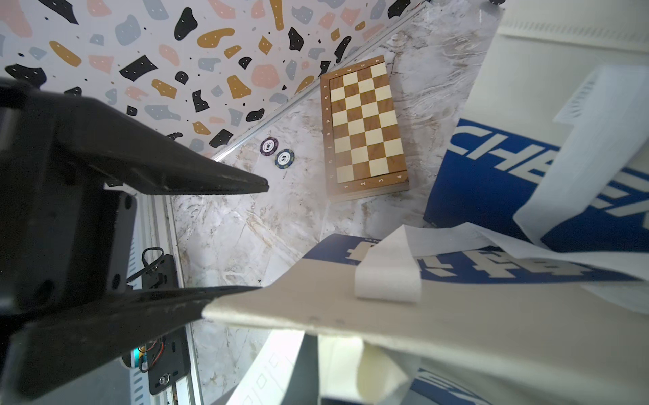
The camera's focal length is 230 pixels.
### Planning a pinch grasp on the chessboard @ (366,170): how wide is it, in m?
The estimated width of the chessboard @ (366,170) is 0.117 metres.

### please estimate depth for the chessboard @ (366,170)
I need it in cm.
The chessboard @ (366,170) appears at a camera distance of 33.5 centimetres.

